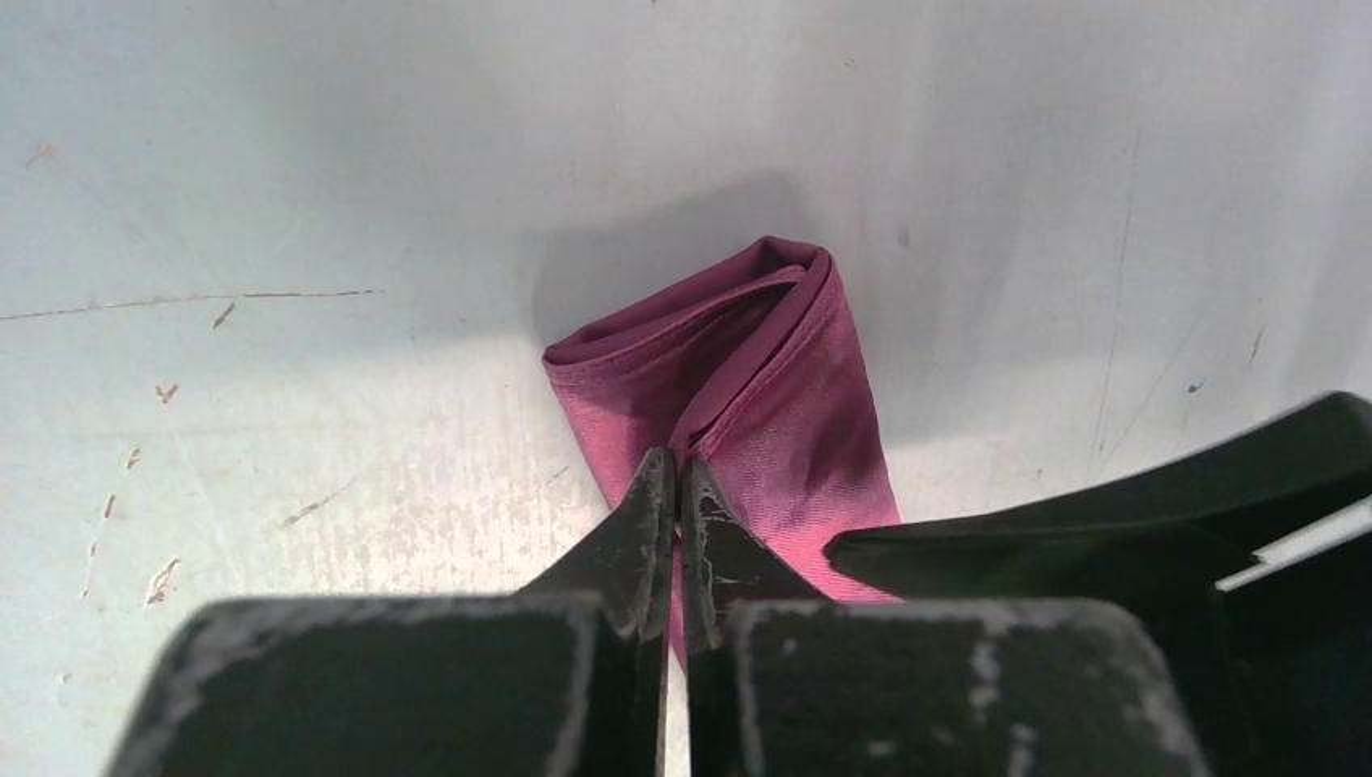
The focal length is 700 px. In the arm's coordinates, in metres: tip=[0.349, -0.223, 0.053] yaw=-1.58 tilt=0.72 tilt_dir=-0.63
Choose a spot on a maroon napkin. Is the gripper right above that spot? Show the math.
Maroon napkin: pixel (717, 373)
Spot straight below the gripper: (622, 424)
Gap right in the image ~ 0.022 m
Gap up in the image ~ 0.014 m
Image right, in the arm's axes = (cos(yaw), sin(yaw)) = (cos(-1.58), sin(-1.58)) = (-0.009, -1.000)
Image up, in the arm's axes = (-sin(yaw), cos(yaw)) = (1.000, -0.009)
Move = gap right * image right + gap up * image up = 0.022 * (-0.009, -1.000) + 0.014 * (1.000, -0.009) = (0.014, -0.022) m
Target = tip + move = (0.349, -0.223) + (0.014, -0.022) = (0.363, -0.245) m
Distance to move = sqrt(0.014**2 + (-0.022)**2) = 0.026 m
Lined up (within 0.02 m)? 0.026 >= 0.02, so no
